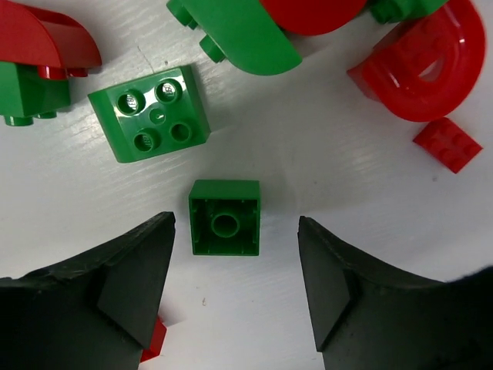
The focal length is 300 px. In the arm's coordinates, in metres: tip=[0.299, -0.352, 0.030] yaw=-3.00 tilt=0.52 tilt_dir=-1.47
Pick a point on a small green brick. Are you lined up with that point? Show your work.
Small green brick: at (225, 206)
Going straight down, the gripper lands at: (234, 221)
Offset right in the image ≈ -0.005 m
Offset up in the image ≈ 0.011 m
Image right, in the arm's axes = (cos(yaw), sin(yaw)) = (cos(-3.00), sin(-3.00)) = (-0.990, -0.141)
Image up, in the arm's axes = (-sin(yaw), cos(yaw)) = (0.141, -0.990)
Move = offset right * image right + offset up * image up = -0.005 * (-0.990, -0.141) + 0.011 * (0.141, -0.990) = (0.007, -0.010) m
New position = tip + move = (0.299, -0.352) + (0.007, -0.010) = (0.306, -0.362) m
Distance to move = sqrt(0.007^2 + (-0.010)^2) = 0.012 m
Lined up (within 0.02 m)? 0.012 < 0.02, so yes
